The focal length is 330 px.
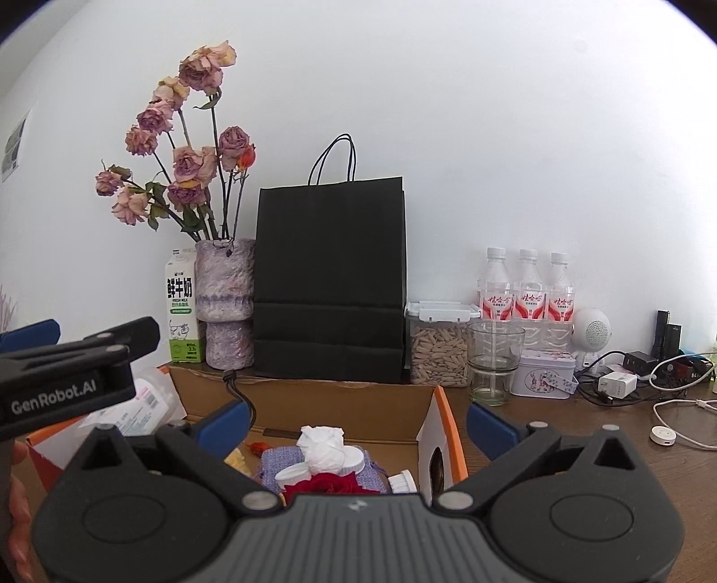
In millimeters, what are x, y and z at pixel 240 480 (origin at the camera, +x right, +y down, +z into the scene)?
(-25, 32, 61)

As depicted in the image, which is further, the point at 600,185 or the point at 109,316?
the point at 109,316

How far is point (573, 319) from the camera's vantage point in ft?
1.684

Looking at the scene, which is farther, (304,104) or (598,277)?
(304,104)

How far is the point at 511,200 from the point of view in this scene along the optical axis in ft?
1.752

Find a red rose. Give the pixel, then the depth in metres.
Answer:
(331,484), 0.183 metres

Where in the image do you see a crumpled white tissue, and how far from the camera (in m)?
(320, 441), 0.227 m

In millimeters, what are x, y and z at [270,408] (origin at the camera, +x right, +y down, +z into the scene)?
(-104, 98, 371)

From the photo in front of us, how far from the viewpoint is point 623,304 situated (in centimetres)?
51.5

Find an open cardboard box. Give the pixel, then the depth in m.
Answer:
(314,405), 0.362 m

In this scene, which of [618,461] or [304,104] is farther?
[304,104]

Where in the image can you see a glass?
[493, 359]

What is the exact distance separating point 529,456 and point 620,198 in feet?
2.283

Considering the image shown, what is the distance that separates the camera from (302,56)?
552 millimetres

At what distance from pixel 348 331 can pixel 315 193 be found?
0.749 feet

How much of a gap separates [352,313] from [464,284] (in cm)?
21.8

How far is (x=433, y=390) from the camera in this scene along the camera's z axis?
1.086 feet

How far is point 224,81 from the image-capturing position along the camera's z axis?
593mm

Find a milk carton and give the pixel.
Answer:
[181, 309]

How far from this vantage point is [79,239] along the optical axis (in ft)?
2.502

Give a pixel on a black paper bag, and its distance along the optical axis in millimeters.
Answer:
[329, 286], 517 millimeters

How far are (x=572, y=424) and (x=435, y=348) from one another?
23.6 centimetres

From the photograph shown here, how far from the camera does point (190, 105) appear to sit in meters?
0.620
